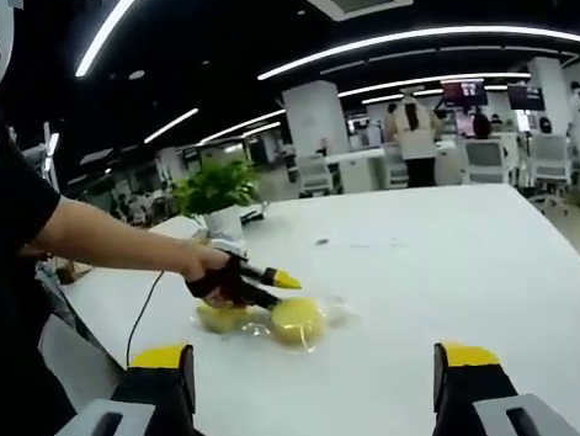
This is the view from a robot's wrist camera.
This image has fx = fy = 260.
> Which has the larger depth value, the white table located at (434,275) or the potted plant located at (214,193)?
the potted plant
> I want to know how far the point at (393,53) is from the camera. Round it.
about 420 cm
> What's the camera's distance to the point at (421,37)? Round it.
about 340 cm
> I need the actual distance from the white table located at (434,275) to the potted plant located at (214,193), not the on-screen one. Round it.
about 76 cm
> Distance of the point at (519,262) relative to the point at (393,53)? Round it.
about 539 cm
